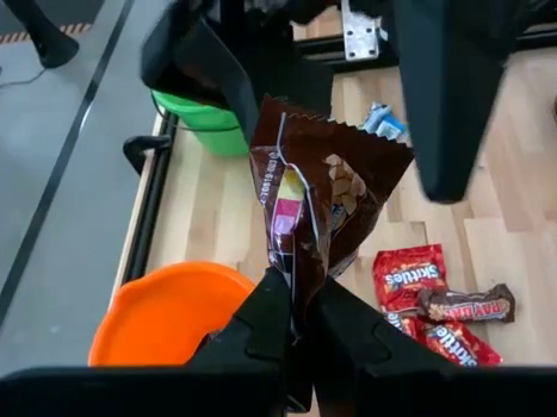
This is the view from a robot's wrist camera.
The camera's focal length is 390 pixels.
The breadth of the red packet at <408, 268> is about 3 inches.
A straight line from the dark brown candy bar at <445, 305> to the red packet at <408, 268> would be 2 inches long.
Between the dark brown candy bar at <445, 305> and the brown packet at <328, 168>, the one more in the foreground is the brown packet.
